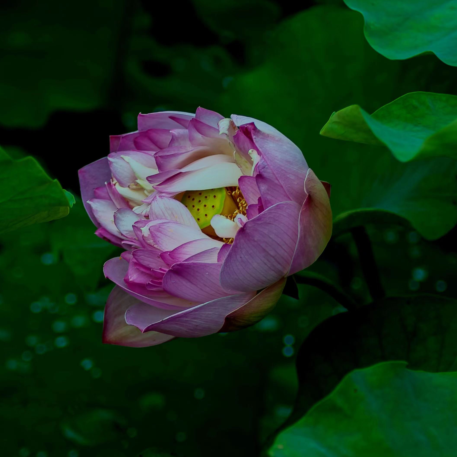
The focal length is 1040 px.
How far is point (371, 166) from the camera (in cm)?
77.8
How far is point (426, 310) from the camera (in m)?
0.65
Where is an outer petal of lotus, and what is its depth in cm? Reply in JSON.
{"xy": [199, 318], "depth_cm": 58.3}
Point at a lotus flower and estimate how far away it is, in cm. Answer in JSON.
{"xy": [202, 224], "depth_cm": 62.6}
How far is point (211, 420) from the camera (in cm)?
81.3
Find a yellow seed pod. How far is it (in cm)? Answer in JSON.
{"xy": [207, 204], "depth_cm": 63.1}
